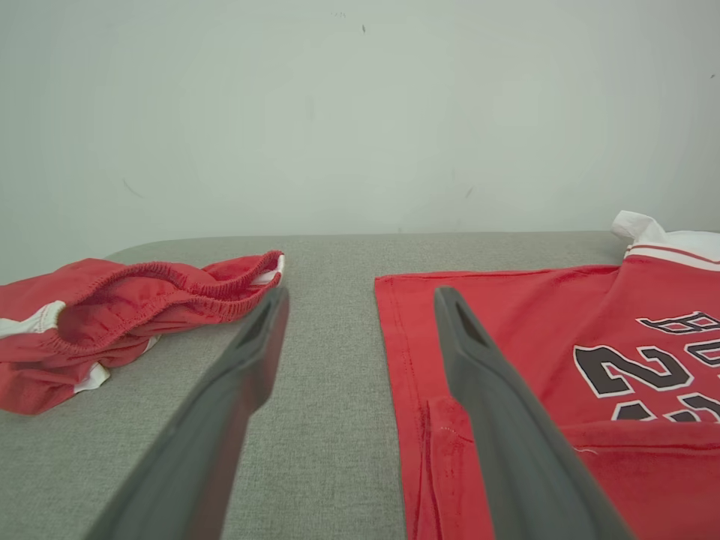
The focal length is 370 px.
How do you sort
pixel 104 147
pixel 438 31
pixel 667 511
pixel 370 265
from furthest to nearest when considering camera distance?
pixel 104 147 > pixel 438 31 > pixel 370 265 > pixel 667 511

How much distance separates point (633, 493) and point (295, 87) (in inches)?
22.69

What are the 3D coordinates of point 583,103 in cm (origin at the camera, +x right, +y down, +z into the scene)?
(35.3, -26.4, 56.4)

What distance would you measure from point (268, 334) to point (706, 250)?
466 millimetres

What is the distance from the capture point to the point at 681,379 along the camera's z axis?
24.8 cm

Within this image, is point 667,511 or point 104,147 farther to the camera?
point 104,147

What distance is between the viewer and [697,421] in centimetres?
21.7

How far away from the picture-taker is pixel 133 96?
53.0cm

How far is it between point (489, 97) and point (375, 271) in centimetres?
37.2

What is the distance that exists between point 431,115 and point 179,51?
0.38m

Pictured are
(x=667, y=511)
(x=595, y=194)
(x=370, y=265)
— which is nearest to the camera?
(x=667, y=511)

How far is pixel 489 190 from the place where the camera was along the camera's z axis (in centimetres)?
63.2

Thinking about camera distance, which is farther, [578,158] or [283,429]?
[578,158]

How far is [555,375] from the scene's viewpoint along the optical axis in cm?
25.1

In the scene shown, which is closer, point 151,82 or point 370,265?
point 370,265

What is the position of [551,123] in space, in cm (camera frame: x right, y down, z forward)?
(30.7, -23.6, 57.8)

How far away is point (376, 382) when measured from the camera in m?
0.25

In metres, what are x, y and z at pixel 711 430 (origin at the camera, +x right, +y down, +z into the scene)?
(0.205, 0.094, 0.208)

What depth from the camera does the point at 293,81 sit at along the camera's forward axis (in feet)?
1.74

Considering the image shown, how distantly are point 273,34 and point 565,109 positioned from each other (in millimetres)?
461

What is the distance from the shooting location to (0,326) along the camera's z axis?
23.6cm

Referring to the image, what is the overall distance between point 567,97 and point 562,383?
0.50m

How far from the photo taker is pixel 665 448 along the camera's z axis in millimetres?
200
